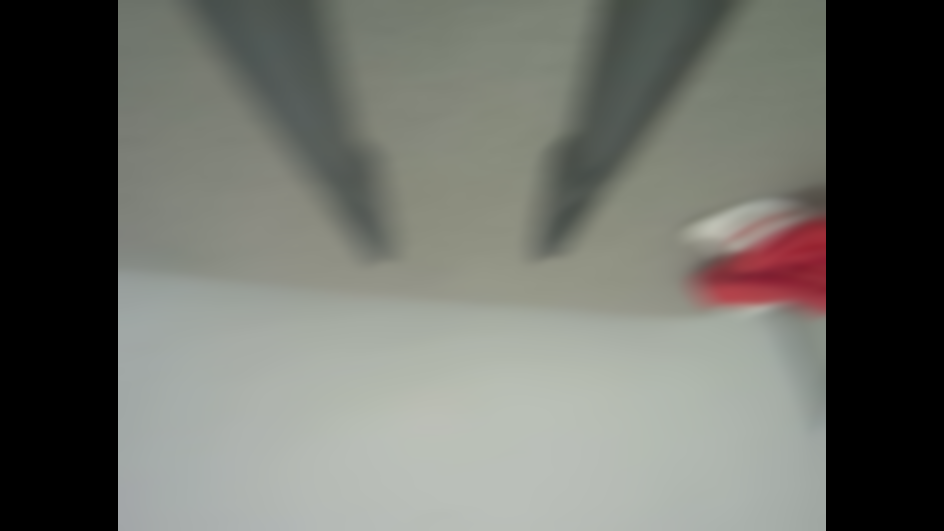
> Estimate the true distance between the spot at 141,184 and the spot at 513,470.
~58.6 cm
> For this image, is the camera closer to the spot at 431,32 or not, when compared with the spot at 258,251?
yes
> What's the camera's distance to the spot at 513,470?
~54.6 cm
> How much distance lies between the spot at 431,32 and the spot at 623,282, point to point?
~32.2 cm
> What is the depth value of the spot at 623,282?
~41.3 cm
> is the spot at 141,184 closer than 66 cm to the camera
yes
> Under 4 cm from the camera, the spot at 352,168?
no
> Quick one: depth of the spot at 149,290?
~63.6 cm
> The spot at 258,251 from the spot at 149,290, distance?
~46.2 cm
